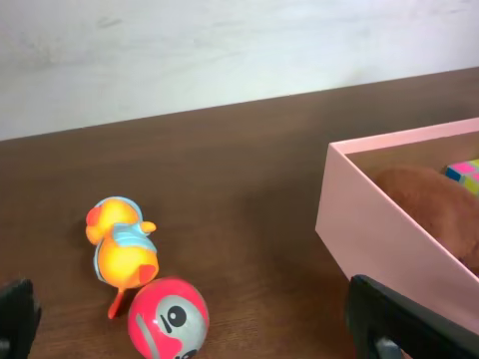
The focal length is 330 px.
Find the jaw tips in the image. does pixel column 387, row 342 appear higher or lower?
lower

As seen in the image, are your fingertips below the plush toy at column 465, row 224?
yes

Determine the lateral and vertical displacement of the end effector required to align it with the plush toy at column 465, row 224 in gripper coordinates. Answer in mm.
198 millimetres to the right, 60 millimetres down

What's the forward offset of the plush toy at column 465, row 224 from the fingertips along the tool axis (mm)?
126 millimetres

